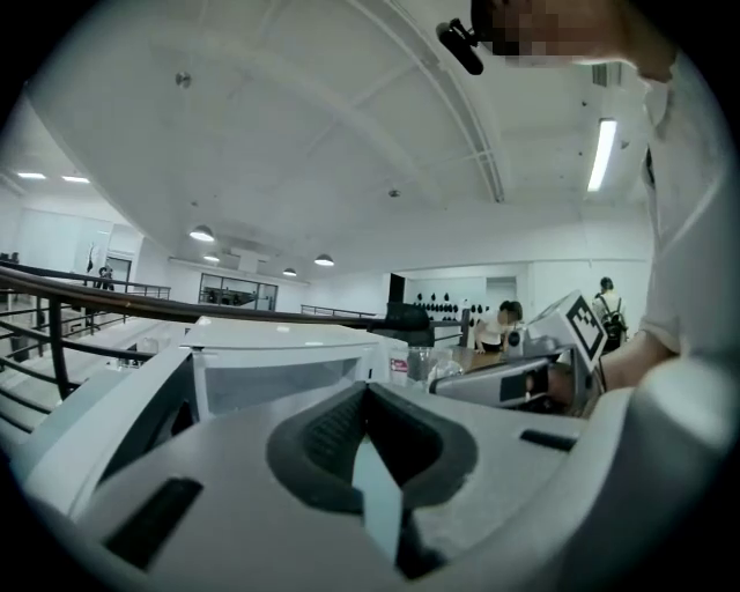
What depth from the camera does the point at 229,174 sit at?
7.996 feet

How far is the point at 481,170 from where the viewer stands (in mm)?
2095

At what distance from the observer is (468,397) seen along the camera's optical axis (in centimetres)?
12.2

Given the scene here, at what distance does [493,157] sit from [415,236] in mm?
2284

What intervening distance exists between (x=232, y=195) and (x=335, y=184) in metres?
2.45

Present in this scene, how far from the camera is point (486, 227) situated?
2.89m

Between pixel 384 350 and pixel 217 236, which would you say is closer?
pixel 384 350

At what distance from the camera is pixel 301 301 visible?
6209 millimetres

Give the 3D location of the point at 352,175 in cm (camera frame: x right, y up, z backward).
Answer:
(-33.1, 223.3, -284.9)

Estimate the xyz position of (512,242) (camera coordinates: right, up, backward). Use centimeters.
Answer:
(260.0, 96.7, -257.7)

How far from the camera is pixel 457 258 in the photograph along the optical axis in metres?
3.29

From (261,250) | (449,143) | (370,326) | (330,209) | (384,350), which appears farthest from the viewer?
(261,250)

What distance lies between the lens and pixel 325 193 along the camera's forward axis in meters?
3.37

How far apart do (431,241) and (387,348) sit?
12.360ft

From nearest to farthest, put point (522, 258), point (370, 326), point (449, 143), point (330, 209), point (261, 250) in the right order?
point (370, 326), point (449, 143), point (522, 258), point (330, 209), point (261, 250)

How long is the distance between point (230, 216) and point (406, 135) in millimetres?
4678

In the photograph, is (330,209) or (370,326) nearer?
(370,326)

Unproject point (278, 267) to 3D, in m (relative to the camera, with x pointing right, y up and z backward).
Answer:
(-3.276, 0.984, -5.754)

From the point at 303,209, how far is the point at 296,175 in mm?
1143

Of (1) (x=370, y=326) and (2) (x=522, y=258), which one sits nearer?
(1) (x=370, y=326)

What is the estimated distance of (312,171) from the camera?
2.74m

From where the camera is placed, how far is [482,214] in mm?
2927

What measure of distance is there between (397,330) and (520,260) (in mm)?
3020
